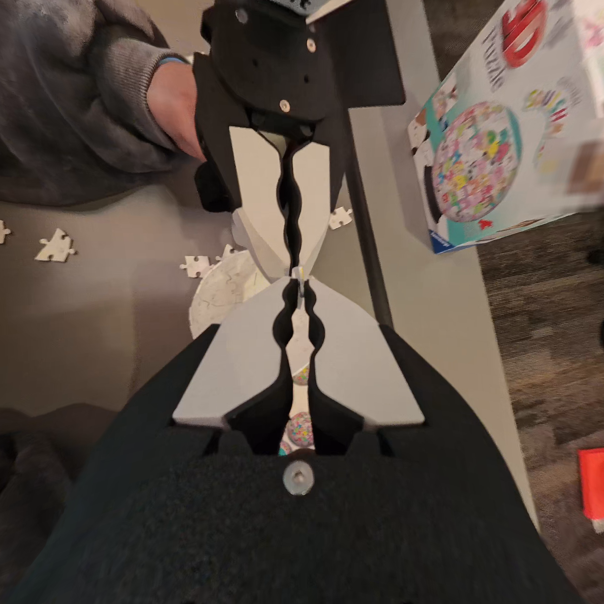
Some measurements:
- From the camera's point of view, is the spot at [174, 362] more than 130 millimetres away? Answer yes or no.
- No
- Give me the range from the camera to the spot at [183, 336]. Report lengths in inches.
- I'd estimate 11.9 inches.
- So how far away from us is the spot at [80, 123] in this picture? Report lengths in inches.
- Its depth is about 8.0 inches.
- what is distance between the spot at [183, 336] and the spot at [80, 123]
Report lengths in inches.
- The distance is about 8.4 inches.
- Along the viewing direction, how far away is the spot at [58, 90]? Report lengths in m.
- 0.184 metres or so.
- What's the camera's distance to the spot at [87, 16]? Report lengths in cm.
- 16.0 centimetres from the camera.
